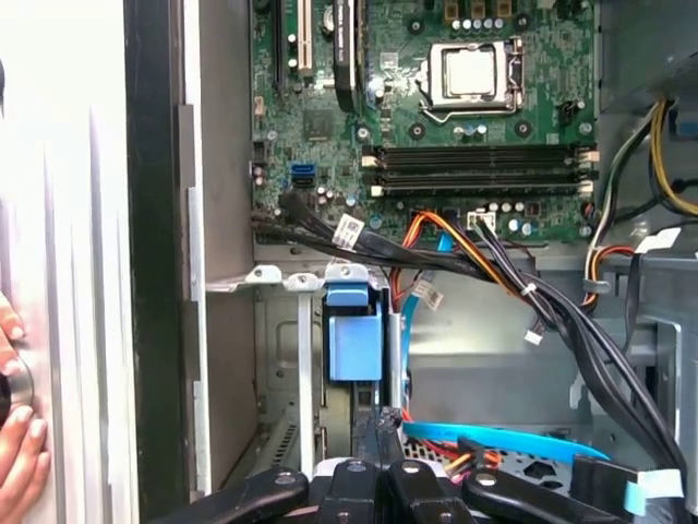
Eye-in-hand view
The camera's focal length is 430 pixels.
camera depth of the spot at (x=311, y=105): 31 cm
the spot at (x=196, y=318) distance from lens: 17 cm
distant one of the spot at (x=120, y=269), the spot at (x=627, y=373): the spot at (x=120, y=269)
Distance (the spot at (x=311, y=105), the spot at (x=87, y=376)): 28 cm
the spot at (x=331, y=369) vs the spot at (x=87, y=376) farther: the spot at (x=87, y=376)
camera range to the spot at (x=682, y=164): 31 cm
